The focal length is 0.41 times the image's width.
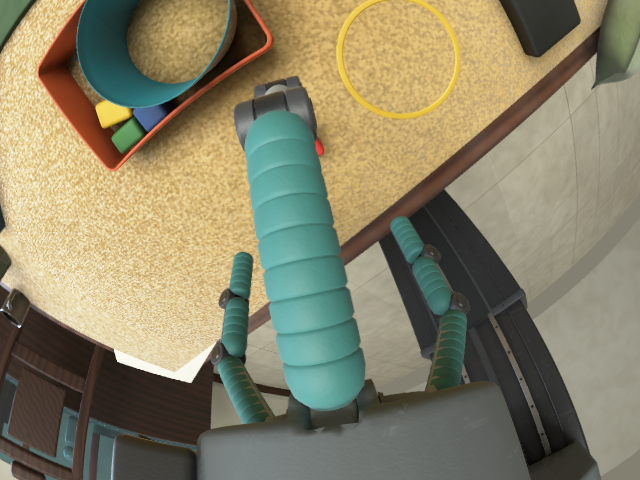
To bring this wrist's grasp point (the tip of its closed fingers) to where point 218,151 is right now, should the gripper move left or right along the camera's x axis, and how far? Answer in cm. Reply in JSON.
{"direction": "left", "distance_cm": 9.1}

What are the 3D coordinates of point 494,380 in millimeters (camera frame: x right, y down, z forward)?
(328, 264, 362)

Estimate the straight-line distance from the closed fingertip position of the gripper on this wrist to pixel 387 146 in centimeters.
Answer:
12.3

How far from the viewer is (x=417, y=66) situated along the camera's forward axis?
191mm

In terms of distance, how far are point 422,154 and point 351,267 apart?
4.468 ft

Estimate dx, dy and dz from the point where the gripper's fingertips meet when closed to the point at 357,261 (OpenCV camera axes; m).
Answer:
(0.233, 0.156, 1.385)

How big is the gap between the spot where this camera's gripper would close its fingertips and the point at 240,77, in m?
0.128

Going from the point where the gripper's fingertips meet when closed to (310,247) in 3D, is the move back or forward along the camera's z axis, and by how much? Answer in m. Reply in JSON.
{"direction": "back", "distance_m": 0.130}

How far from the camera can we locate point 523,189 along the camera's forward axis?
1331 millimetres

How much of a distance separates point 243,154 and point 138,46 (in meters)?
0.151

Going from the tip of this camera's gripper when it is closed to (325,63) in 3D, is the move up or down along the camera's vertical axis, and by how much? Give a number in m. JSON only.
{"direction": "up", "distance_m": 0.124}

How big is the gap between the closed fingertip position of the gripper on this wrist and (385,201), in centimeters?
14.3

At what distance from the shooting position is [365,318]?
6.676 ft

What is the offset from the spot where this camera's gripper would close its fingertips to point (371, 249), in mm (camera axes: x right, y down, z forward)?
(308, 81, 1331)

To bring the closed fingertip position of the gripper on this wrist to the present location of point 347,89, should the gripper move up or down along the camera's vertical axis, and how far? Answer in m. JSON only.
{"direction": "up", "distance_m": 0.107}

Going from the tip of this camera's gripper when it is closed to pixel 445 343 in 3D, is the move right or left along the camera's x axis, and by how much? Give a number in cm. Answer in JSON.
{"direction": "right", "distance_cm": 6.7}

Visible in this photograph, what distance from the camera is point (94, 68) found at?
110 millimetres

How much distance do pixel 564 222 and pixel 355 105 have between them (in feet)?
8.601

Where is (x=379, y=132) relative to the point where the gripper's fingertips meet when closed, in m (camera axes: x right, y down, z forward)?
(0.064, -0.079, 0.060)

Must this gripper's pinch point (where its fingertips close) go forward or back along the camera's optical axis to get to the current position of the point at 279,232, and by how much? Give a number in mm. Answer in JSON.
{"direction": "back", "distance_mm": 130}
